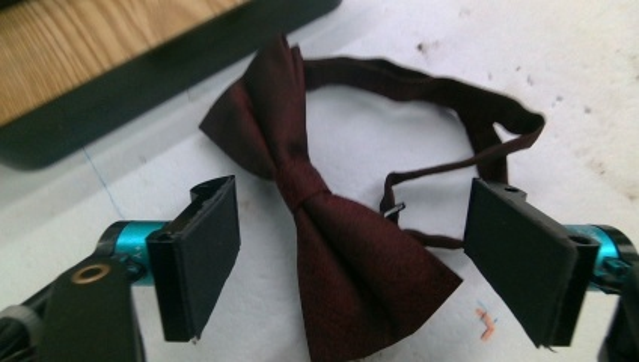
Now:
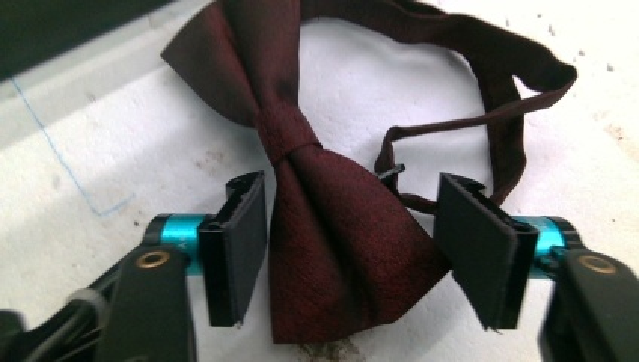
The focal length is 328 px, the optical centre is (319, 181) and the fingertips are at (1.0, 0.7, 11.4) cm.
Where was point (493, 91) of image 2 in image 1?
[479, 136]
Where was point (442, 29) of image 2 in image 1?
[429, 89]
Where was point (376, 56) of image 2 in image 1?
[375, 113]
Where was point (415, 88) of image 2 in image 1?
[410, 138]
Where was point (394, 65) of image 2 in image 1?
[391, 120]
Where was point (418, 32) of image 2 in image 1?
[409, 92]
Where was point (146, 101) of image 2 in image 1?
[186, 161]
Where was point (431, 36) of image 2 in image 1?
[421, 94]
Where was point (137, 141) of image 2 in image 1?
[179, 194]
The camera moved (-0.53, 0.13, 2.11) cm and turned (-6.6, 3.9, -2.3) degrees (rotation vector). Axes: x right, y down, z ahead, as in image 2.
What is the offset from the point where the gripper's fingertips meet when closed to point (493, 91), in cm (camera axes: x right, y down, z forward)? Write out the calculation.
Match in image 1: (479, 136)
Lens distortion: small
Corrected for the turn = (479, 136) rotated by (6.6, -3.9, 2.3) degrees = (458, 105)
Shift in x = 458 - 493 = -35 px
Pixels from centre = 458 - 319 = 139 px
Depth = (focal length * move right - pixels from centre * move ahead) / shift = (328 * (-0.53) - 139 * 2.11) / (-35) = (-173.84 - 293.29) / (-35) = -467.13 / (-35) = 13.3 cm
Right of the camera = (x - centre x) * depth / focal length = (493 - 319) * 13.3 / 328 = 7.1 cm
Down from the camera = (y - centre y) * depth / focal length = (91 - 181) * 13.3 / 328 = -3.6 cm
Offset = (right, down, depth) - fingertips = (7.1, -3.6, 13.3) - (1.0, 0.7, 11.4) = (6.1, -4.3, 1.9) cm
Between the fingers? no
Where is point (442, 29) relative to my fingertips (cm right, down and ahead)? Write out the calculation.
Match in image 1: (429, 89)
Lens distortion: small
Corrected for the turn = (429, 89) rotated by (6.6, -3.9, 2.3) degrees = (413, 53)
Shift in x = 413 - 442 = -29 px
Pixels from centre = 413 - 319 = 94 px
Depth = (focal length * move right - pixels from centre * move ahead) / shift = (328 * (-0.53) - 94 * 2.11) / (-29) = (-173.84 - 198.34) / (-29) = -372.18 / (-29) = 12.8 cm
Right of the camera = (x - centre x) * depth / focal length = (442 - 319) * 12.8 / 328 = 4.8 cm
Down from the camera = (y - centre y) * depth / focal length = (29 - 181) * 12.8 / 328 = -5.9 cm
Offset = (right, down, depth) - fingertips = (4.8, -5.9, 12.8) - (1.0, 0.7, 11.4) = (3.8, -6.6, 1.4) cm
Between the fingers? no
